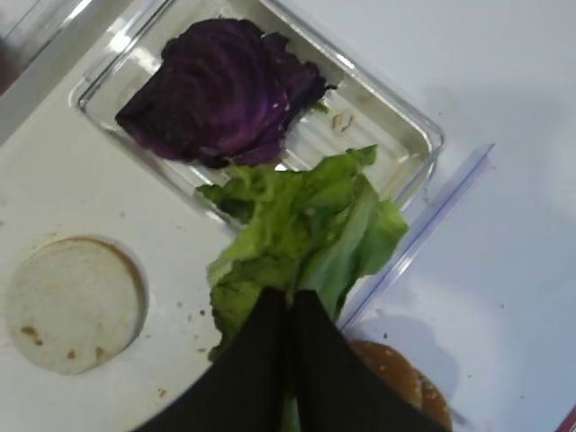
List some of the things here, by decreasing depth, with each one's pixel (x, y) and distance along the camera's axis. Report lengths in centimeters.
1. clear plastic tray: [364, 112]; 31.5 cm
2. white tortilla: [74, 305]; 30.1 cm
3. purple cabbage: [223, 92]; 28.0 cm
4. brown bread bun: [390, 364]; 25.3 cm
5. brown bread bun: [434, 405]; 25.1 cm

